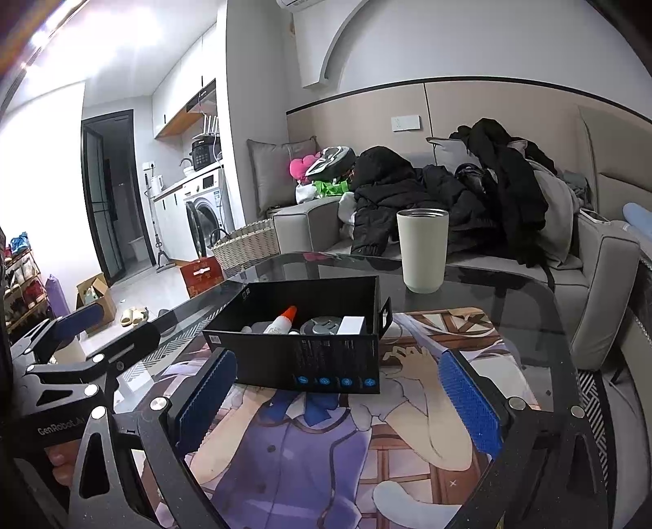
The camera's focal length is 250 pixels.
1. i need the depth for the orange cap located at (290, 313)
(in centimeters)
31.3 cm.
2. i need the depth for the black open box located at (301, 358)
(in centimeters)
21.6 cm.
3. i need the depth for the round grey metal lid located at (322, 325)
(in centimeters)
30.7 cm.
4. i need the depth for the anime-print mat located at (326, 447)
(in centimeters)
17.4 cm.
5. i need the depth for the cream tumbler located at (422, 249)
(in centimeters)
36.1 cm.
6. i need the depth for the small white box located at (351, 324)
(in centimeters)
25.7 cm.
